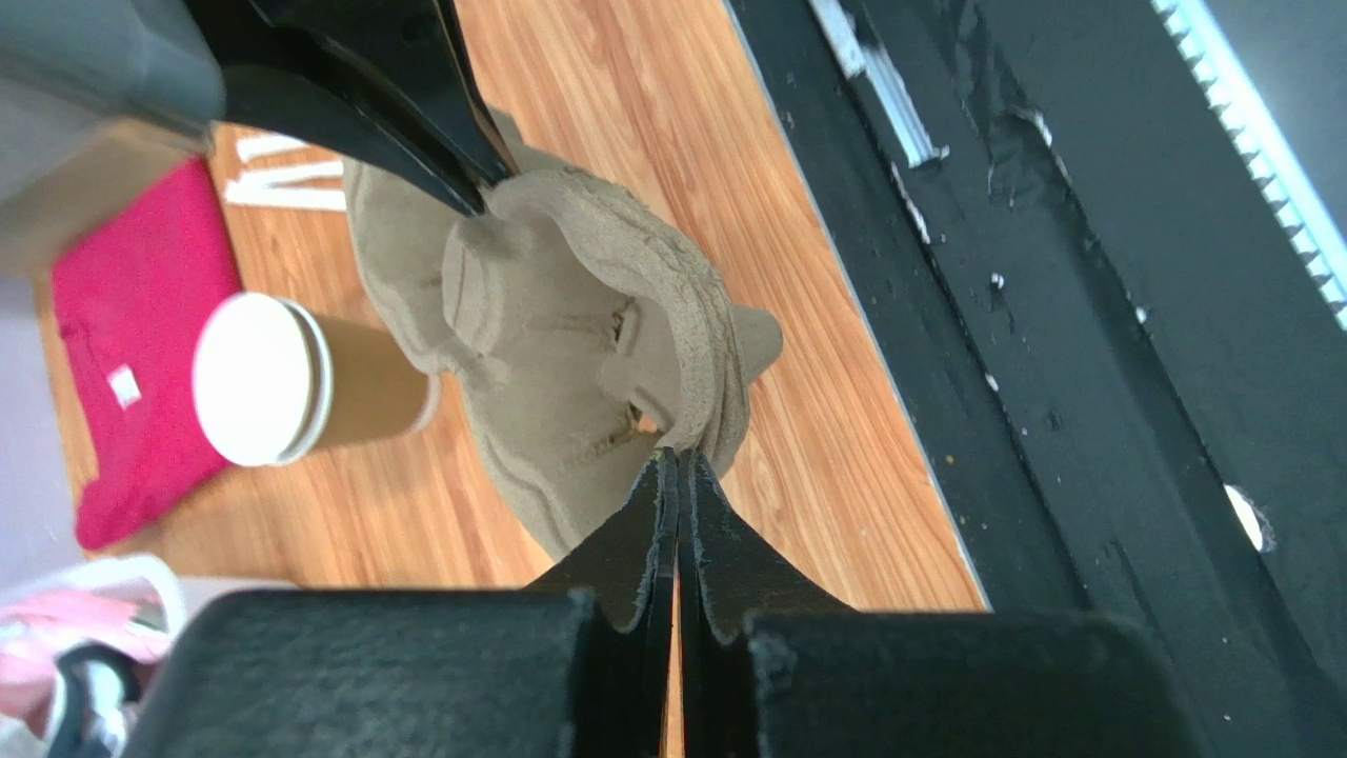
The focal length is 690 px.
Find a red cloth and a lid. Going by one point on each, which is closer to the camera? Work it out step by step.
Red cloth: pixel (142, 280), depth ≈ 54.4 cm
Lid: pixel (255, 382), depth ≈ 34.8 cm
Comparison: 34.8 < 54.4
Closer: lid
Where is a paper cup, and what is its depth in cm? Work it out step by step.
Pixel: (306, 380)
Opposite edges: (288, 463), (335, 319)
Size in the image = √((335 - 288)² + (463 - 319)²) = 151 px
Real size ≈ 7.9 cm
Distance = focal length × real size / size in the image = 690 × 7.9 / 151 = 36.1 cm
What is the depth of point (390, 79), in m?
0.137
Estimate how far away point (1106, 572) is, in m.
0.278
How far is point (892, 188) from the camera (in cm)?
32.1
